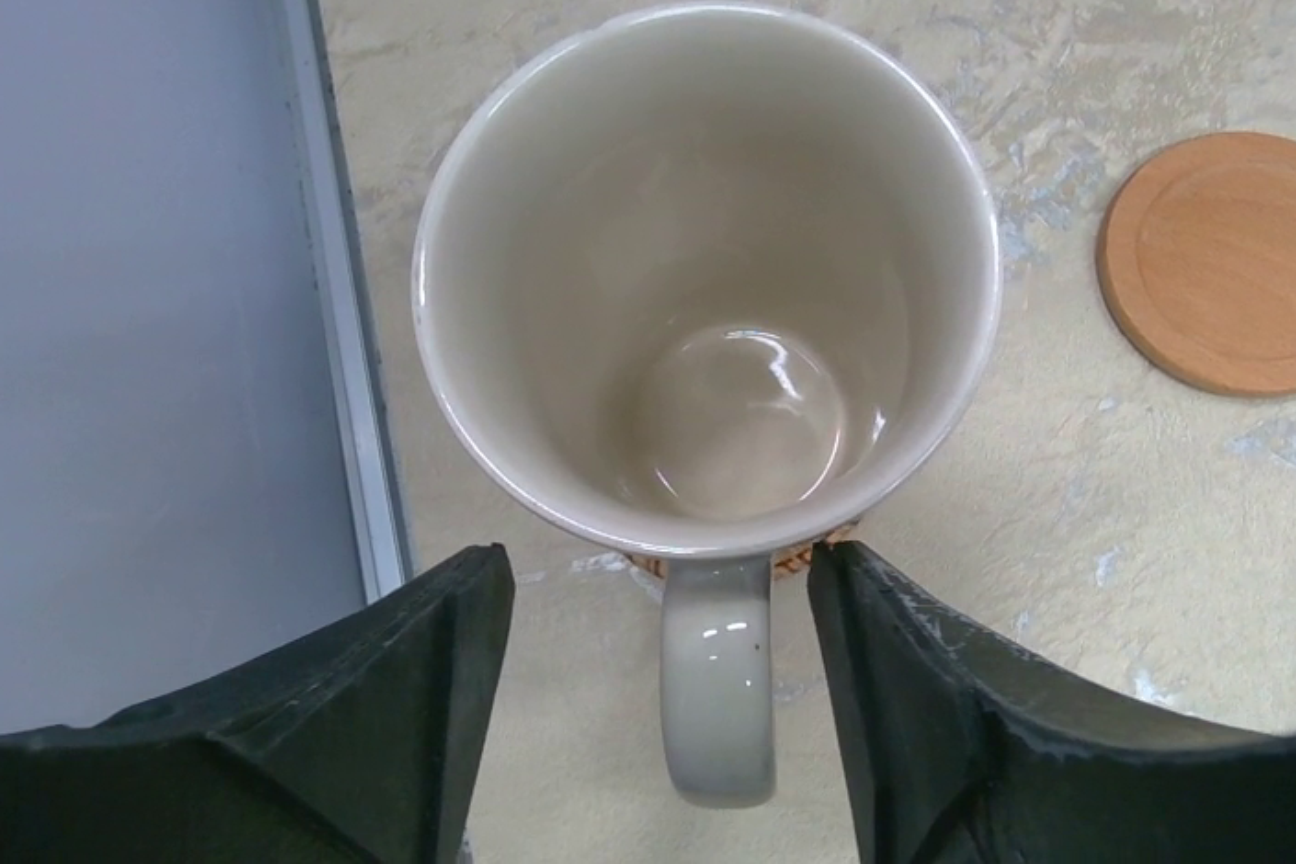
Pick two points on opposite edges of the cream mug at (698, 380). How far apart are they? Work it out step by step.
True span ≈ 8.5 cm
Opposite edges: (417, 239), (900, 482)
Span in pixels = √((900 − 417)² + (482 − 239)²) = 541 px
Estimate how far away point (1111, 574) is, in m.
0.244
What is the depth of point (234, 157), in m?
0.295
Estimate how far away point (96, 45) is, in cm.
24.2
